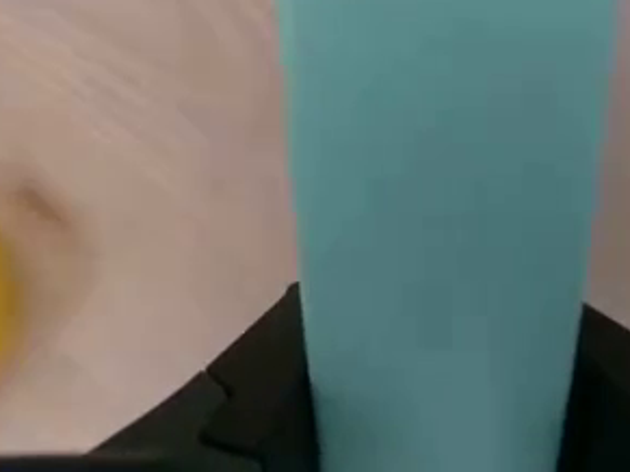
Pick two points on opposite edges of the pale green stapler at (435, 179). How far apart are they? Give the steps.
Real size ≈ 3.0 cm
Endpoints: (293, 179), (596, 179)
Size in pixels = 596 − 293 = 303 px
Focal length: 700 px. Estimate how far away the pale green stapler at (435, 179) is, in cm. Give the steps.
Depth = focal length × real size ÷ size in pixels = 700 × 3.0 ÷ 303 = 6.9 cm
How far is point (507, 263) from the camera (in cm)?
7.1
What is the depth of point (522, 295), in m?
0.072
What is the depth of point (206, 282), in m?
0.158
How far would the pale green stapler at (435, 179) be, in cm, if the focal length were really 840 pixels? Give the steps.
Depth = focal length × real size ÷ size in pixels = 840 × 3.0 ÷ 303 = 8.3 cm
